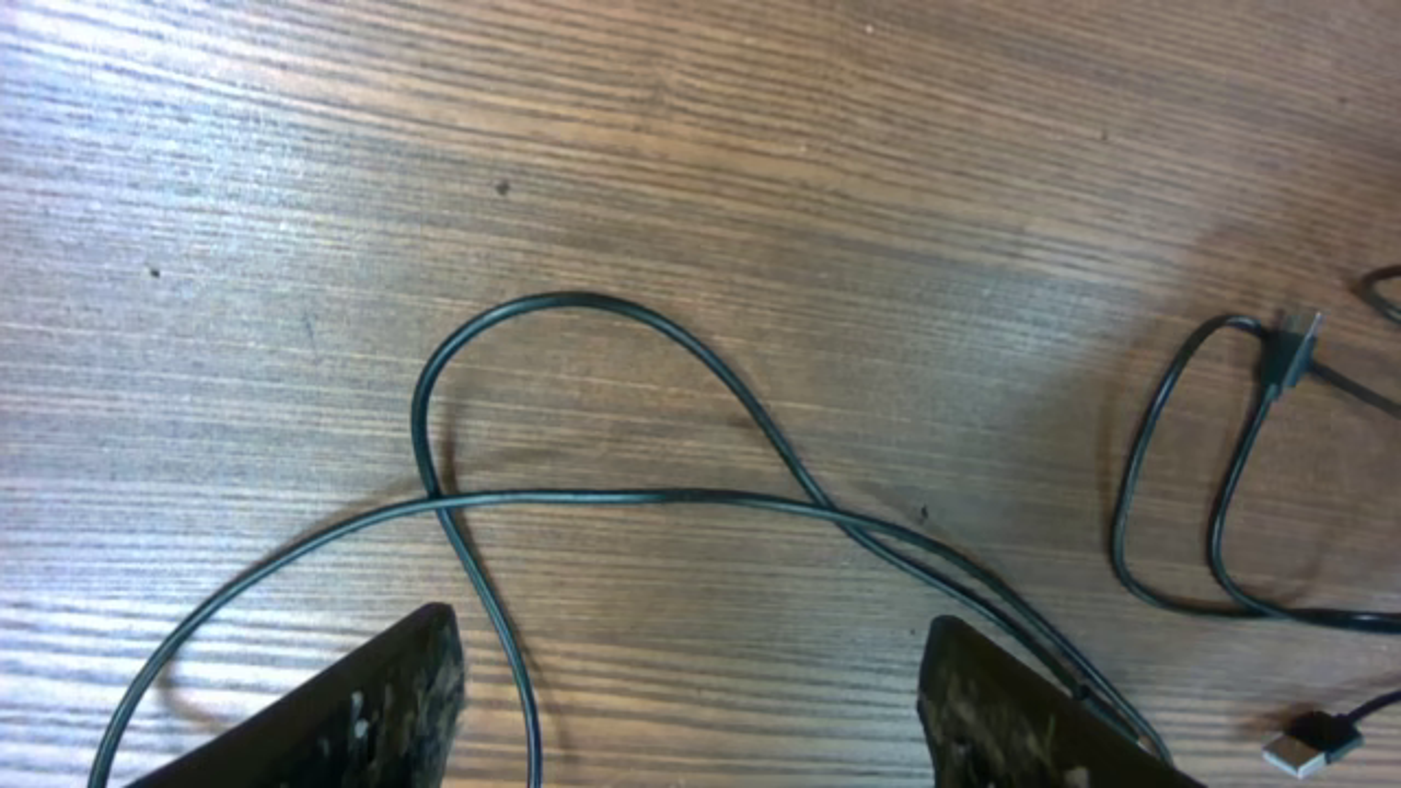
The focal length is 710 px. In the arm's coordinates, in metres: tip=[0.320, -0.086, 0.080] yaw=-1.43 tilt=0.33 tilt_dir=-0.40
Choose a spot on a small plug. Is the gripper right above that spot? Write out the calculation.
Small plug: at (1321, 736)
Going straight down, the gripper lands at: (635, 462)
Gap right in the image ≈ 0.239 m
Gap up in the image ≈ -0.109 m
Image right, in the arm's axes = (cos(yaw), sin(yaw)) = (cos(-1.43), sin(-1.43)) = (0.140, -0.990)
Image up, in the arm's axes = (-sin(yaw), cos(yaw)) = (0.990, 0.140)
Move = gap right * image right + gap up * image up = 0.239 * (0.140, -0.990) + (-0.109) * (0.990, 0.140) = (-0.074, -0.252) m
Target = tip + move = (0.320, -0.086) + (-0.074, -0.252) = (0.246, -0.338) m
Length of the move = sqrt((-0.074)^2 + (-0.252)^2) = 0.263 m
Lined up (within 0.02 m)? 0.263 >= 0.02, so no
